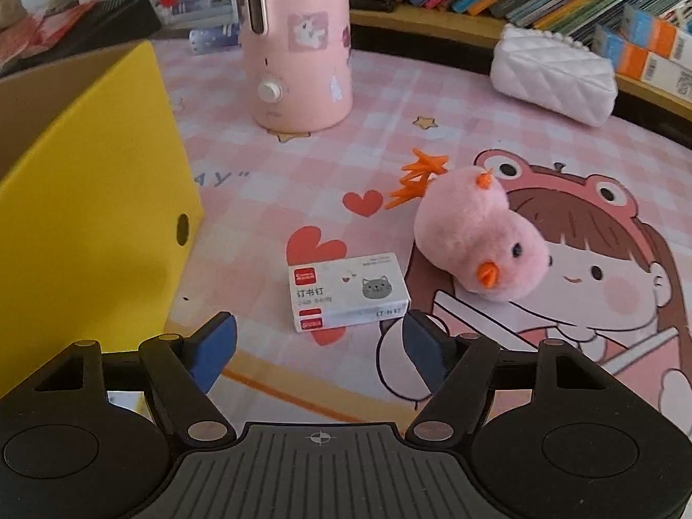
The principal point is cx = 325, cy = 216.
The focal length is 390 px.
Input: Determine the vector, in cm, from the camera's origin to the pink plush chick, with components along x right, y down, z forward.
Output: [7.0, 0.9, 16.3]
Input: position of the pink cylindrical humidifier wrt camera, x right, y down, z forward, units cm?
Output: [-1.8, -13.3, 22.9]
